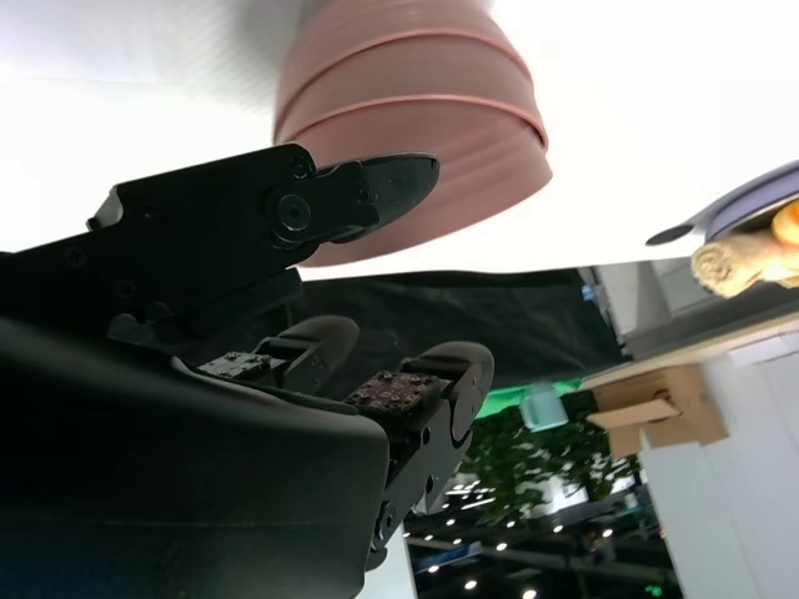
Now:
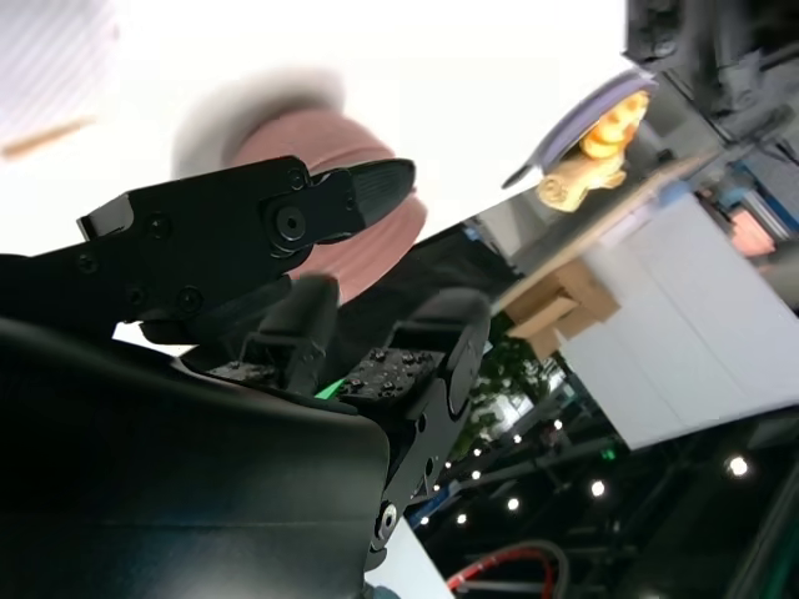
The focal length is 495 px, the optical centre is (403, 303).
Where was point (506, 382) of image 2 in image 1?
[566, 465]
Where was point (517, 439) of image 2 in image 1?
[557, 529]
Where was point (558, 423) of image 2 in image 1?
[608, 531]
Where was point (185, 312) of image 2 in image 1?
on the gripper
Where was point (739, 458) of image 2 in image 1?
out of view
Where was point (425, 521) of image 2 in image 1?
[433, 569]
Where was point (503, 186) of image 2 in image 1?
[649, 242]
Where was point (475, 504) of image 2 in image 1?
[488, 575]
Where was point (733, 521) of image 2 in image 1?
out of view
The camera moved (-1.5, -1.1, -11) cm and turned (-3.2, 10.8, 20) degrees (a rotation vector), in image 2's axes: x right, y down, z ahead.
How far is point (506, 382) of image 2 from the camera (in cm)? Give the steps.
Match in image 1: (566, 465)
Lens distortion: small
With the camera's turn undone = (566, 465) rotated by (3.2, -10.8, -20) degrees = (505, 383)
Shift in x = 505 - 506 = -1 px, too small to triangulate
Estimated depth ≈ 371.8 cm
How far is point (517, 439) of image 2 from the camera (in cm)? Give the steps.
Match in image 1: (557, 529)
Lens distortion: small
With the camera's turn undone = (557, 529) rotated by (3.2, -10.8, -20) degrees = (517, 441)
Shift in y = 441 - 439 = 2 px, too small to triangulate
Estimated depth ≈ 505.6 cm
